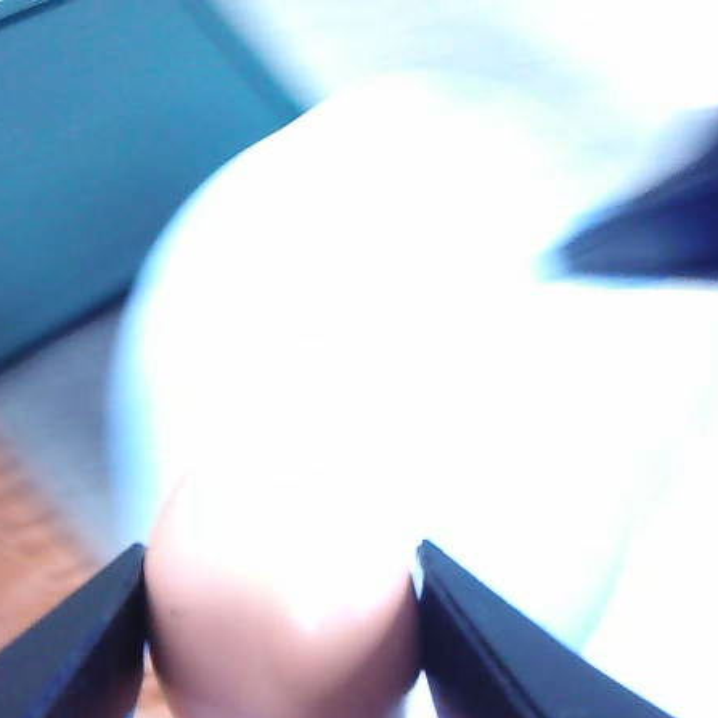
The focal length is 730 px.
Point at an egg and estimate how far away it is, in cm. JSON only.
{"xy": [285, 635], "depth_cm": 9.7}
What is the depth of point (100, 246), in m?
0.354
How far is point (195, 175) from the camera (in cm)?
38.4
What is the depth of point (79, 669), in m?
0.087
